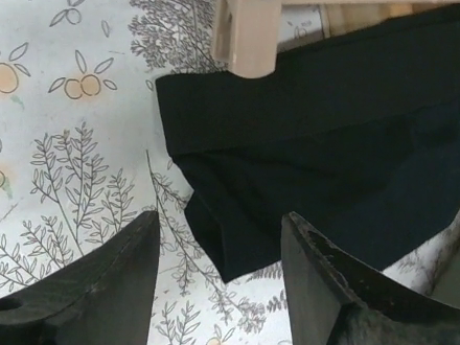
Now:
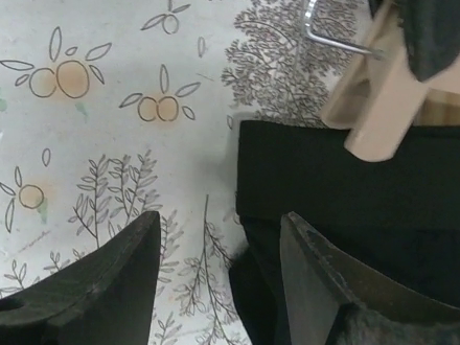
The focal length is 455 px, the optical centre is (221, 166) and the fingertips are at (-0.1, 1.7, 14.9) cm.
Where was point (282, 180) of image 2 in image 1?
[199, 119]
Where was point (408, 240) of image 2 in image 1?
[322, 143]
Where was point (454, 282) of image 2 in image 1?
[371, 168]
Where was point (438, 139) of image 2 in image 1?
[322, 51]
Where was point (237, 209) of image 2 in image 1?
[169, 152]
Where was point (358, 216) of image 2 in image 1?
[272, 133]
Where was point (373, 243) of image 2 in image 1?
[292, 152]
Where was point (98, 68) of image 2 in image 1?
[22, 65]
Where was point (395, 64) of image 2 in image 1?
out of view
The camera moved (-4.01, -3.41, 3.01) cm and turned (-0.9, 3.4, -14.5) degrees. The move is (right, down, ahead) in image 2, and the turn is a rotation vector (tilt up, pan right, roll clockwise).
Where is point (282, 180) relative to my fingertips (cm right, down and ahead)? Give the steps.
Same point in image 1: (199, 119)
Lens distortion: small
Corrected for the turn = (199, 119) rotated by (0.9, -3.4, 14.5) degrees = (186, 104)
Shift in x = 186 − 282 = -96 px
Pixels from centre = 186 − 221 = -35 px
Depth = (focal length × move right − pixels from centre × move ahead) ÷ shift = (455 × (-4.01) − (-35) × 3.01) ÷ (-96) = (-1824.55 − (-105.35)) ÷ (-96) = -1719.2 ÷ (-96) = 17.9 cm
Right of the camera = (x − centre x) × depth ÷ focal length = (282 − 221) × 17.9 ÷ 455 = 2.4 cm
Down from the camera = (y − centre y) × depth ÷ focal length = (180 − 166) × 17.9 ÷ 455 = 0.6 cm
From the fingertips = (right, down, depth) − fingertips = (2.4, 0.6, 17.9) − (-0.1, 1.7, 14.9) = (2.5, -1.1, 3.0) cm
If I closed now, would that point be between the fingertips? no
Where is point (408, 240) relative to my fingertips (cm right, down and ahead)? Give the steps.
Same point in image 1: (322, 143)
Lens distortion: small
Corrected for the turn = (322, 143) rotated by (0.9, -3.4, 14.5) degrees = (298, 159)
Shift in x = 298 − 408 = -110 px
Pixels from centre = 298 − 221 = 77 px
Depth = (focal length × move right − pixels from centre × move ahead) ÷ shift = (455 × (-4.01) − 77 × 3.01) ÷ (-110) = (-1824.55 − 231.77) ÷ (-110) = -2056.32 ÷ (-110) = 18.7 cm
Right of the camera = (x − centre x) × depth ÷ focal length = (408 − 221) × 18.7 ÷ 455 = 7.7 cm
Down from the camera = (y − centre y) × depth ÷ focal length = (240 − 166) × 18.7 ÷ 455 = 3.0 cm
From the fingertips = (right, down, depth) − fingertips = (7.7, 3.0, 18.7) − (-0.1, 1.7, 14.9) = (7.8, 1.3, 3.8) cm
If I closed now, would that point be between the fingertips? no
